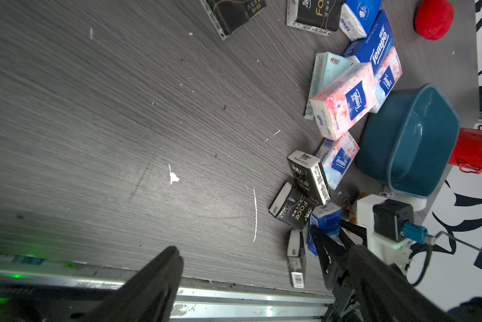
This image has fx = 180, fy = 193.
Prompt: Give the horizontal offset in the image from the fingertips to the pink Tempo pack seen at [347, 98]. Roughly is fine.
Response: right by 9 centimetres

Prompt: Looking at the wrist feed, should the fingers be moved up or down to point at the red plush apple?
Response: up

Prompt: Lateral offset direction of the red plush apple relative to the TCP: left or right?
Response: right

